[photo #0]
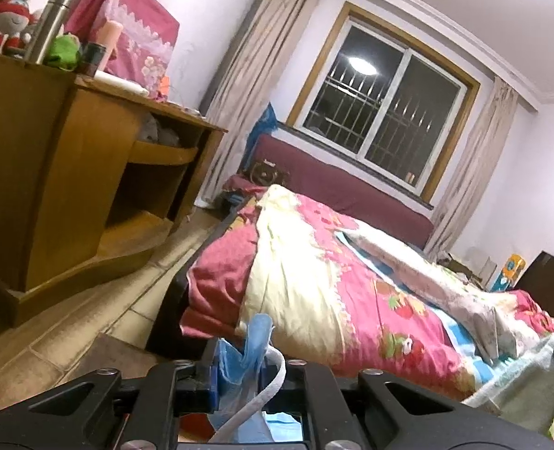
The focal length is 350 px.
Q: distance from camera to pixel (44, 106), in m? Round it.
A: 0.5
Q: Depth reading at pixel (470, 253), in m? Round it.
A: 3.0
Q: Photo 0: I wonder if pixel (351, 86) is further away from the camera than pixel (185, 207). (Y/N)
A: Y
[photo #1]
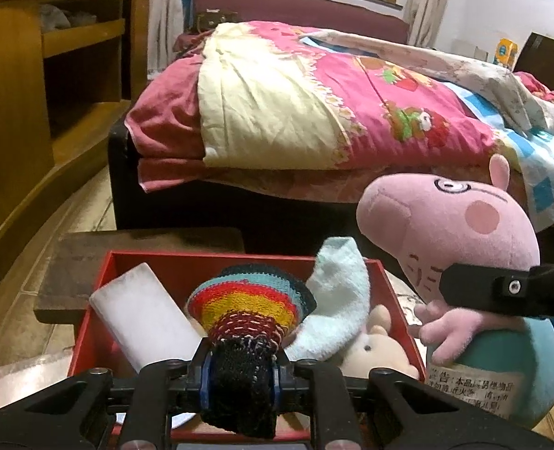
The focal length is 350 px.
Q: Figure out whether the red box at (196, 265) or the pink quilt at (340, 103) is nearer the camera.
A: red box
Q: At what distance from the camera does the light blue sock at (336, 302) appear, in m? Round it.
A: 0.3
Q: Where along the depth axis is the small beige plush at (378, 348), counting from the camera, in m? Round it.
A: 0.3
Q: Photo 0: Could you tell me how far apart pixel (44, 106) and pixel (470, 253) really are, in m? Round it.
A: 3.4
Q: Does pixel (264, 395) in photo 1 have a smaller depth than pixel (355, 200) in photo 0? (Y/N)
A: Y
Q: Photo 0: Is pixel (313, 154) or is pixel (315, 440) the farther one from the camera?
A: pixel (313, 154)
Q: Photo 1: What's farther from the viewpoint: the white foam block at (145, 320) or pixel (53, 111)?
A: pixel (53, 111)
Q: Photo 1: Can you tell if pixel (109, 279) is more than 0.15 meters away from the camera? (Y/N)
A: Y
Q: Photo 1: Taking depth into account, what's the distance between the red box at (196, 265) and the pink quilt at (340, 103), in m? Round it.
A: 0.3
